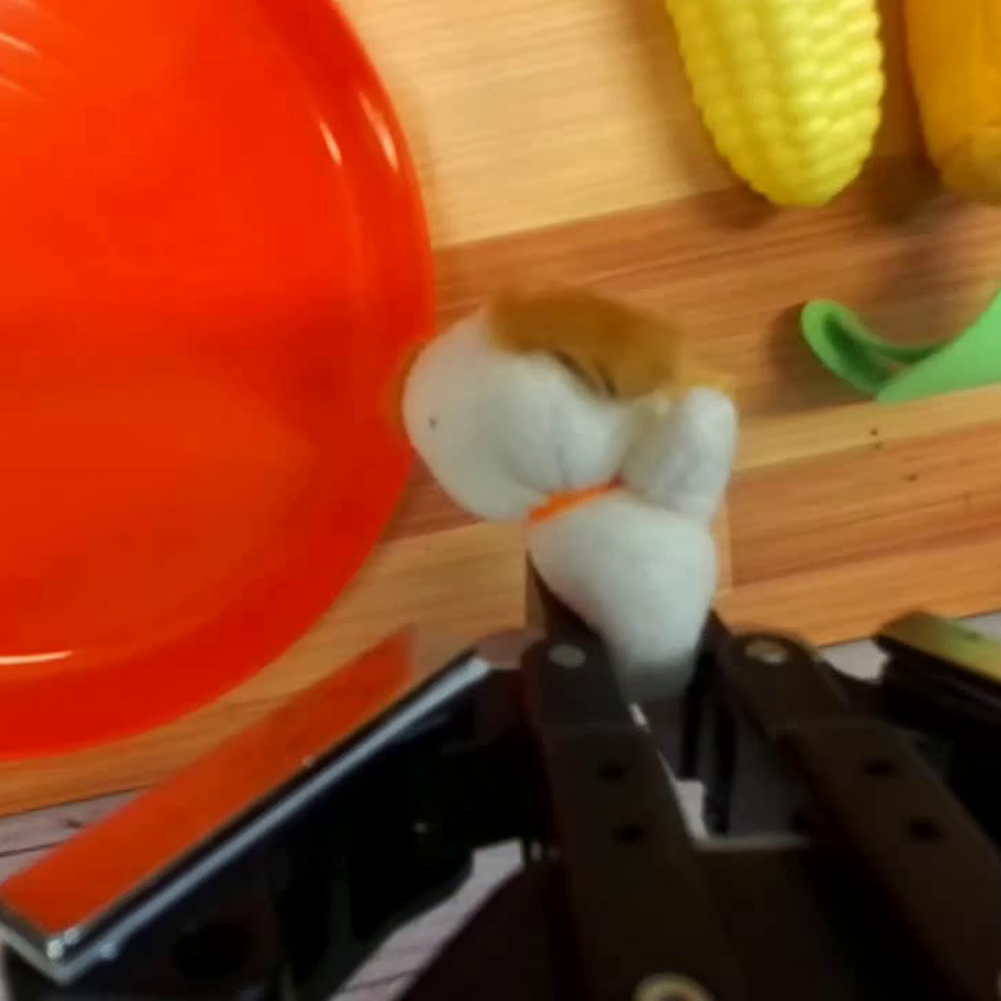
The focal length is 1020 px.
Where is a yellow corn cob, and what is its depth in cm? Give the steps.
Location: (779, 53)
Endpoints: (698, 102), (880, 102)
Apparent size = 880 - 698 = 182 px
True size ≈ 3.0 cm
Depth = focal length * true size / apparent size = 1020 * 3.0 / 182 = 16.8 cm
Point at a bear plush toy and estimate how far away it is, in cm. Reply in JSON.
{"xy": [569, 419], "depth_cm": 14.4}
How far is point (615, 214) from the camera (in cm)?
20.4
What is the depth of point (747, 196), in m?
0.204
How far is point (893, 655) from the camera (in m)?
0.126
